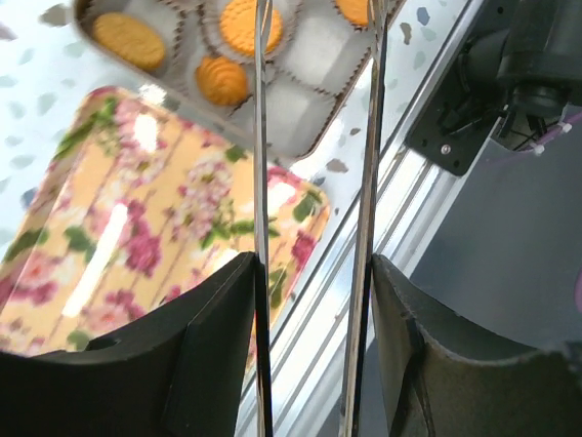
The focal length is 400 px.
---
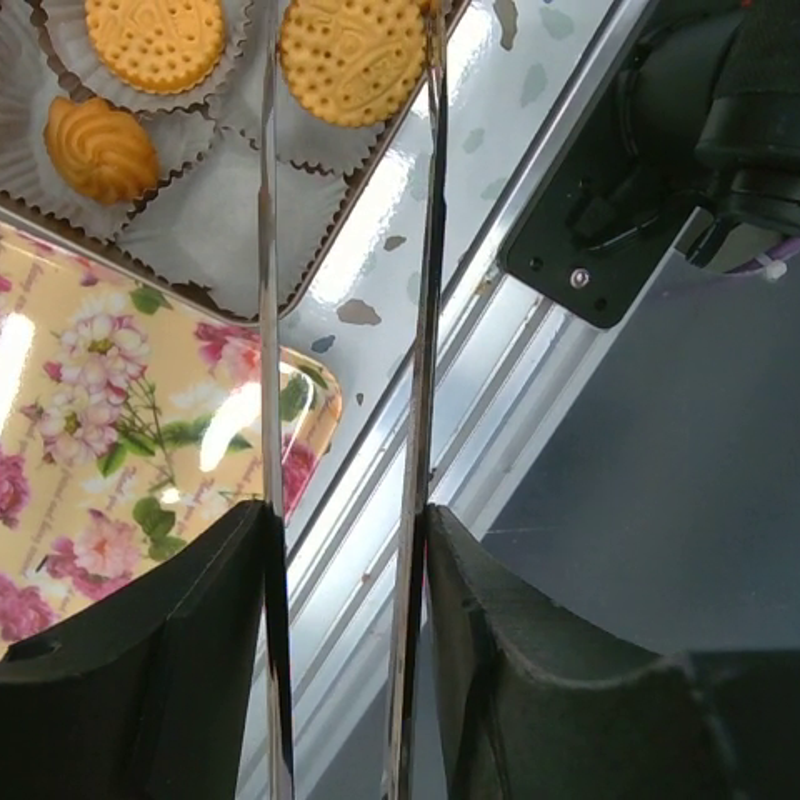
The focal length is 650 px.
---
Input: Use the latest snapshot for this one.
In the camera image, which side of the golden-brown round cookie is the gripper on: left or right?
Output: right
